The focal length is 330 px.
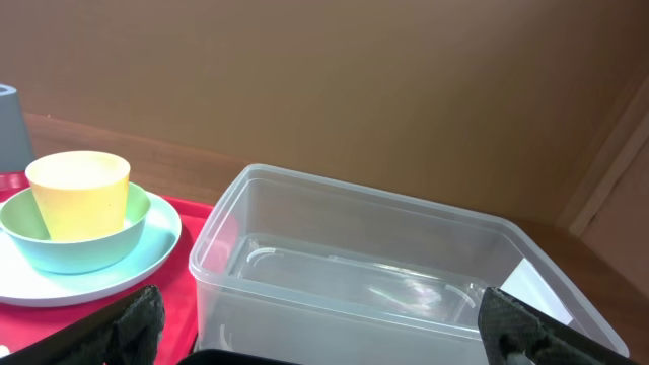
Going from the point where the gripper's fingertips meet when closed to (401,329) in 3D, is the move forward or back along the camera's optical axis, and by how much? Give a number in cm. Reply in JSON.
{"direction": "forward", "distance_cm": 11.7}

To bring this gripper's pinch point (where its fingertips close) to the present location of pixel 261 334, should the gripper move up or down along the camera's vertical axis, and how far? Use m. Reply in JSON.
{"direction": "down", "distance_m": 0.074}

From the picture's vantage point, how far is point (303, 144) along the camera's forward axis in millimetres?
600

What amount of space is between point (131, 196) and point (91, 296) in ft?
0.364

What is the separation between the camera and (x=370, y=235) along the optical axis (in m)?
0.388

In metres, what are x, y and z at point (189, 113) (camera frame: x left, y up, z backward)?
(0.235, 0.121, -0.582)

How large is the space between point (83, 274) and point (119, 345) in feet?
0.923

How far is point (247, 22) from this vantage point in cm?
51.5

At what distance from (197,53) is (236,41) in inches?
2.76

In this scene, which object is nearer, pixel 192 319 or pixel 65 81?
pixel 192 319

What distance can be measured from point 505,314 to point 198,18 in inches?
22.57

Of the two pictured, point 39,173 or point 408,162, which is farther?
point 408,162

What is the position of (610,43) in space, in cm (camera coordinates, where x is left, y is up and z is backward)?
(-45.1, 21.6, -50.8)

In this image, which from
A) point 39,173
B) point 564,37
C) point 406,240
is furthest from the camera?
point 564,37

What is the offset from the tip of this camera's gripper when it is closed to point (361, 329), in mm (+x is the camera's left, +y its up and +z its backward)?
(-27, -63, -122)

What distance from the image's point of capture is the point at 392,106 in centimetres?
56.4

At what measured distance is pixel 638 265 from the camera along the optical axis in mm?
525

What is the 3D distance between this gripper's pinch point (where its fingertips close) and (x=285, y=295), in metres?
0.119

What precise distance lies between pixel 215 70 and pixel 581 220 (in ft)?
2.430

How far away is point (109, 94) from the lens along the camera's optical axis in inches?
22.54

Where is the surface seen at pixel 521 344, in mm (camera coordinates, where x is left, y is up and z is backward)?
(-47, -38, -76)

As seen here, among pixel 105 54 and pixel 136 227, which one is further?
pixel 105 54

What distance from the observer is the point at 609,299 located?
1.532ft

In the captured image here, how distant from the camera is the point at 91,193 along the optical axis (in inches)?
10.85

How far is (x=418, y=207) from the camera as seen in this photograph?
368 millimetres

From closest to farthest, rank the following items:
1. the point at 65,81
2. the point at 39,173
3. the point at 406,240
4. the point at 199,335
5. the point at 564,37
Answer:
the point at 199,335
the point at 39,173
the point at 406,240
the point at 564,37
the point at 65,81

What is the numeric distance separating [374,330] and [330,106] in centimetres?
41.9
